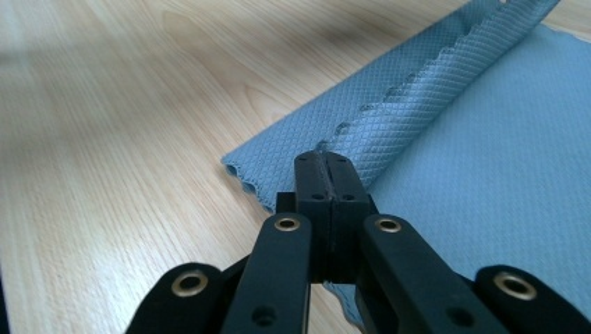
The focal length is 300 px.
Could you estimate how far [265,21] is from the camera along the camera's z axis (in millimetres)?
235

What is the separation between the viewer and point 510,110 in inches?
6.79

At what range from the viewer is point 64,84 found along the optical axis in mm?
195

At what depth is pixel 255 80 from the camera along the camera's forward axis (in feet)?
0.626

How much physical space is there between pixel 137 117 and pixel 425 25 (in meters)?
0.210

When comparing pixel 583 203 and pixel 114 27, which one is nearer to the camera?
pixel 583 203

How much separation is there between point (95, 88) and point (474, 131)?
0.229 metres

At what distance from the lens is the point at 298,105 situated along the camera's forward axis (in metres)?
0.176

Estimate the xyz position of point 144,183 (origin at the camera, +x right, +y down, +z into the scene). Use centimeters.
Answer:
(-7.3, 0.8, 14.6)

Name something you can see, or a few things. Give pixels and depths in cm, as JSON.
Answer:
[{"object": "cloth", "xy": [489, 139], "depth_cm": 16.0}]

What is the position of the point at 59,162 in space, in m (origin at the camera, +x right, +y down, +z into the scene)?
(-0.122, -0.002, 0.156)

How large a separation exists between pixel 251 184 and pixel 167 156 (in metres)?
0.058

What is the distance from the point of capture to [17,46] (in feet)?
0.734

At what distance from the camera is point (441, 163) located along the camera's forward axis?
146mm

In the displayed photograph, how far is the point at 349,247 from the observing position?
7.9cm

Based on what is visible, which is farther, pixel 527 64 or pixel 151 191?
pixel 527 64

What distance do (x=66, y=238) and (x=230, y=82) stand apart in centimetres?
11.9

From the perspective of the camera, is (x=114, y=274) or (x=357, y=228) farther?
(x=114, y=274)
